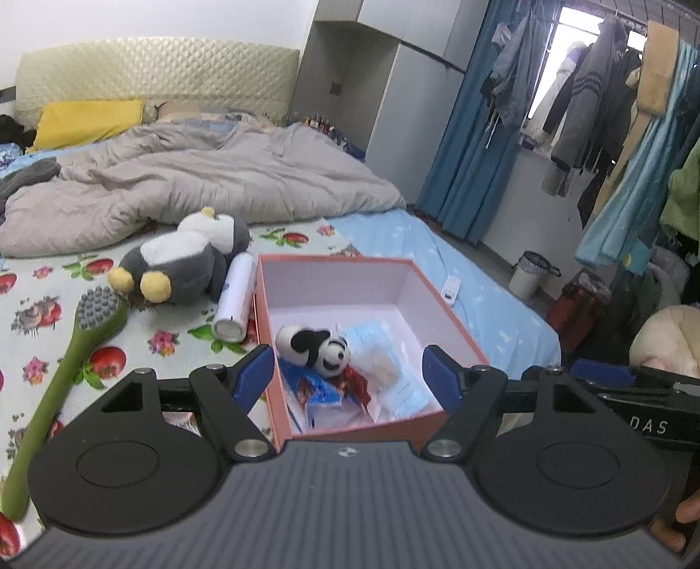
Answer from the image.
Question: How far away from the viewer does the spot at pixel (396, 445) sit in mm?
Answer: The depth is 61 mm.

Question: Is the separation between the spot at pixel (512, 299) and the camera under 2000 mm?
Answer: Yes

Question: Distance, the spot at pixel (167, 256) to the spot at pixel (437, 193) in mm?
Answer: Straight line: 2446 mm.

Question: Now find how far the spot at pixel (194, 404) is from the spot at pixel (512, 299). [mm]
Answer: 952 mm

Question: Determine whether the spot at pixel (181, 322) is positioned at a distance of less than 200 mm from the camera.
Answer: No

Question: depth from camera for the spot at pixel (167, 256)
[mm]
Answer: 496 mm, roughly.

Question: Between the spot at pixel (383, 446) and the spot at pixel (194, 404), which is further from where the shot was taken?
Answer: The spot at pixel (194, 404).

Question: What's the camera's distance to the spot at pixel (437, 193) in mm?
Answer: Around 2612 mm.

